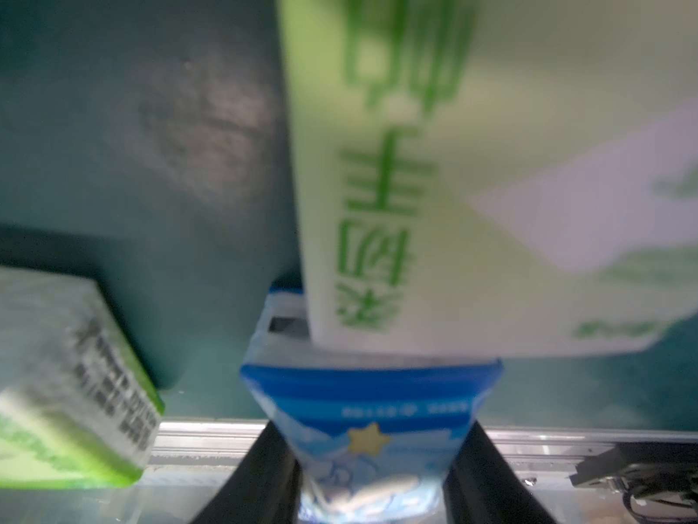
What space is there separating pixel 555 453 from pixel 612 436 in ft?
0.110

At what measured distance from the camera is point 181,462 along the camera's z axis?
187 mm

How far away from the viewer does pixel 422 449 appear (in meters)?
0.065

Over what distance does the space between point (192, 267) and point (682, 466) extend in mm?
298

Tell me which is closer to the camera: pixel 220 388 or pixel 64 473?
pixel 64 473

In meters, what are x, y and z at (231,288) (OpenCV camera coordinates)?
(-0.030, 0.006, 0.077)

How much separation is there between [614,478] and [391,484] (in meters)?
0.225

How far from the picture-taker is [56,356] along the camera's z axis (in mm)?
66

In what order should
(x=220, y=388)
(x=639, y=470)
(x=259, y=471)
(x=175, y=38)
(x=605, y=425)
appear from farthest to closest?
1. (x=639, y=470)
2. (x=605, y=425)
3. (x=220, y=388)
4. (x=259, y=471)
5. (x=175, y=38)

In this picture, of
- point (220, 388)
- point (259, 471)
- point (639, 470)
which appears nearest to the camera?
point (259, 471)

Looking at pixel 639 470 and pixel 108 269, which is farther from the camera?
pixel 639 470

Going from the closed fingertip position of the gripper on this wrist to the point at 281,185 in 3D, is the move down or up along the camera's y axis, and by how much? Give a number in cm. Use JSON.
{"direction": "up", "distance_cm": 6.0}

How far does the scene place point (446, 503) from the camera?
0.272 feet

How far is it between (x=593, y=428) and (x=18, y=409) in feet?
0.715

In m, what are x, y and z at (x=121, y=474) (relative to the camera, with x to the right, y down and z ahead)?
(-0.070, 0.060, 0.096)

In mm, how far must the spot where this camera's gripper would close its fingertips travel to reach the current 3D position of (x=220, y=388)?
57

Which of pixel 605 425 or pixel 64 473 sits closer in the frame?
pixel 64 473

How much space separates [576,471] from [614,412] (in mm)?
96

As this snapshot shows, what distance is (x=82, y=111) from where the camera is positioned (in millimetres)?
47

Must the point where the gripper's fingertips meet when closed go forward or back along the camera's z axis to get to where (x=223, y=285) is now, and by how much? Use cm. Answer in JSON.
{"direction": "back", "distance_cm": 2.1}

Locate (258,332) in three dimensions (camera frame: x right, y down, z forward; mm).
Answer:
(-19, 13, 62)

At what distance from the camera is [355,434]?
0.062m

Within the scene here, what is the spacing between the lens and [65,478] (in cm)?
8.4

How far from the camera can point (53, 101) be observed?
1.82 inches

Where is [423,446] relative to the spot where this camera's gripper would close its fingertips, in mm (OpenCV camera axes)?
(12, -9, -32)

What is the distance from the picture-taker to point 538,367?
0.104 meters

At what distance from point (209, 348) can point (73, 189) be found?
0.182 feet
